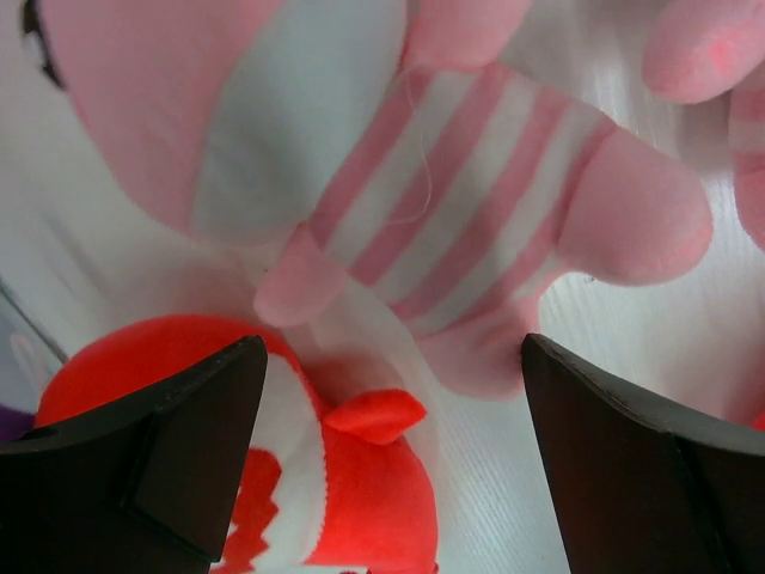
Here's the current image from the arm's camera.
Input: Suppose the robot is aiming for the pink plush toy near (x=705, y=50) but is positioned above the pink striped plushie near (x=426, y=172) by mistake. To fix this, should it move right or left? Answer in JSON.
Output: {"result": "right"}
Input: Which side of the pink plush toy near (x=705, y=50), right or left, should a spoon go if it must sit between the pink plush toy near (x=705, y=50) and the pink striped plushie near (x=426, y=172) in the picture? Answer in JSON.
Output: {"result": "left"}
